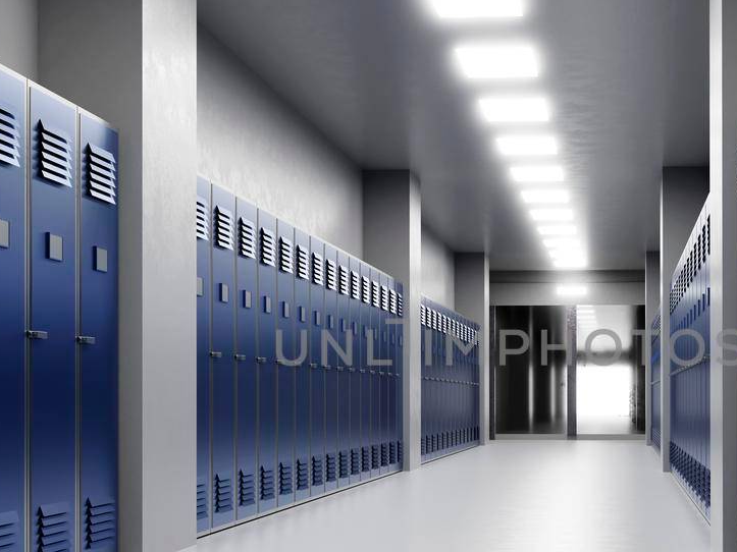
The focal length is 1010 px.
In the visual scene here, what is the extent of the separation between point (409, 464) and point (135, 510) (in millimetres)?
8224

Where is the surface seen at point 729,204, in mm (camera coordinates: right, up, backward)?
(2202, 445, -5953)

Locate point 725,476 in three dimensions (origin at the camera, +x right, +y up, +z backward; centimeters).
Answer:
(213, -120, -575)

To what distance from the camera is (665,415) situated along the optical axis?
1383 cm

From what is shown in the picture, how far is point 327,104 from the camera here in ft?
38.1

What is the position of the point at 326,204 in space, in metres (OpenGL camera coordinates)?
(-0.50, 0.90, -13.10)

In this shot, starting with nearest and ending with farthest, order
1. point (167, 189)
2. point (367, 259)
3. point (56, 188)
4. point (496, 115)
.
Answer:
point (56, 188) → point (167, 189) → point (496, 115) → point (367, 259)

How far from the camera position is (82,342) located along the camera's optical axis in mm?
6029

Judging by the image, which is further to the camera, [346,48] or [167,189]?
[346,48]

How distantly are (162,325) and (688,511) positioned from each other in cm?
498

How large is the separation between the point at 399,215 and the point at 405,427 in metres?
3.10

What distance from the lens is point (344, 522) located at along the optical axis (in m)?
8.05

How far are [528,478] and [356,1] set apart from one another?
631 cm

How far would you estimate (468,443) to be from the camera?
786 inches

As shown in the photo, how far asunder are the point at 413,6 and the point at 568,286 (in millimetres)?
16976

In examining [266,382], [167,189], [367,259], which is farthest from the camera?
[367,259]

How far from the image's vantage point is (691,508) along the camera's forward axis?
29.4 feet

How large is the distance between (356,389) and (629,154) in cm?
488

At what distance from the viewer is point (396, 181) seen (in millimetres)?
14989

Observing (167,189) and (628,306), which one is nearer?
(167,189)

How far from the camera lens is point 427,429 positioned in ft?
51.7

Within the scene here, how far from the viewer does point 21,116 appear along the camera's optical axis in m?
5.53
